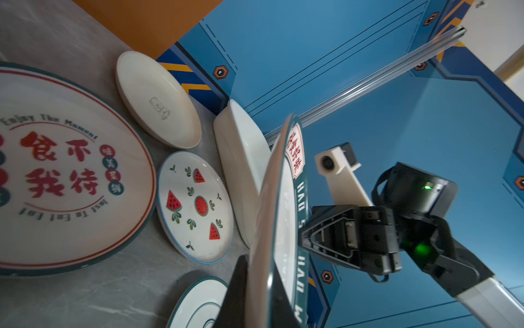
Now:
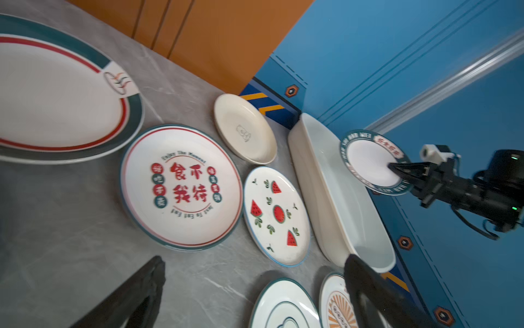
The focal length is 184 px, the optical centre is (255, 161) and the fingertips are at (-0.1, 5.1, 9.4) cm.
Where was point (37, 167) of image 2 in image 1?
out of view
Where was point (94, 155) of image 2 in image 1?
out of view
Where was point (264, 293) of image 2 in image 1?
[181, 302]
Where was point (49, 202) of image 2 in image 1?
out of view
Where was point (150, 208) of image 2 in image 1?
out of view
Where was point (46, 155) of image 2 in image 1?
out of view
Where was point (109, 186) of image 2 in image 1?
out of view
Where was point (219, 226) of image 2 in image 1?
[118, 228]
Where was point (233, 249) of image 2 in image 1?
[139, 256]
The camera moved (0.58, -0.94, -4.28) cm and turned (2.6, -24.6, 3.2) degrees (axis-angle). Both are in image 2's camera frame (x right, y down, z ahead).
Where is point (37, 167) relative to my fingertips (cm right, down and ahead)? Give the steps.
In image 1: out of view, so can't triangulate
Estimated depth: about 19.7 cm
Right of the camera = (x - centre x) * depth / focal length = (37 - 255) * 19.7 / 184 = -23.3 cm
Down from the camera = (y - centre y) * depth / focal length = (167 - 161) * 19.7 / 184 = 0.6 cm
Offset = (right, down, depth) - fingertips = (-23.3, 0.6, 19.7) - (-0.1, 5.1, 9.4) = (-23.2, -4.5, 10.3) cm
Between the fingers? no
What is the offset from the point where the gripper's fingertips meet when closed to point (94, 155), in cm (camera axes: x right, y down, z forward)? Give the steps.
In image 1: out of view, so can't triangulate
Estimated depth: about 21.8 cm
Right of the camera = (x - centre x) * depth / focal length = (94 - 255) * 21.8 / 184 = -19.1 cm
Down from the camera = (y - centre y) * depth / focal length = (155 - 161) * 21.8 / 184 = -0.7 cm
Offset = (right, down, depth) - fingertips = (-19.1, -0.7, 21.8) - (-0.1, 5.1, 9.4) = (-19.0, -5.8, 12.4) cm
Between the fingers? no
